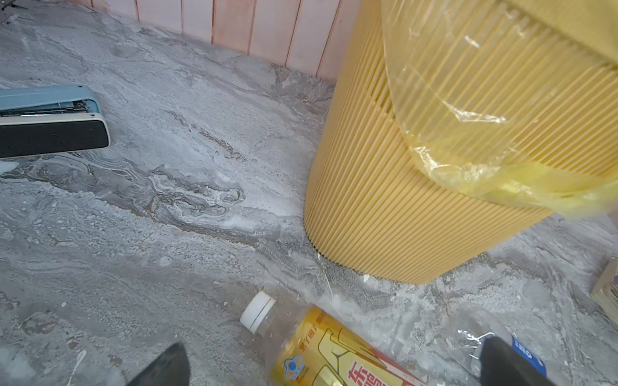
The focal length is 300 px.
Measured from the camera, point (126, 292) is 28.1 cm away.
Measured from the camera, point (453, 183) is 18.4 cm away.
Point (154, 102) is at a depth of 41.4 cm.
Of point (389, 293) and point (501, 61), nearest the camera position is point (501, 61).
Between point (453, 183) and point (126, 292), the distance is 28.6 cm.
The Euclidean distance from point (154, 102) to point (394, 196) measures 34.8 cm.
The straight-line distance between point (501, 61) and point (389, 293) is 27.3 cm.
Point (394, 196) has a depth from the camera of 23.4 cm.
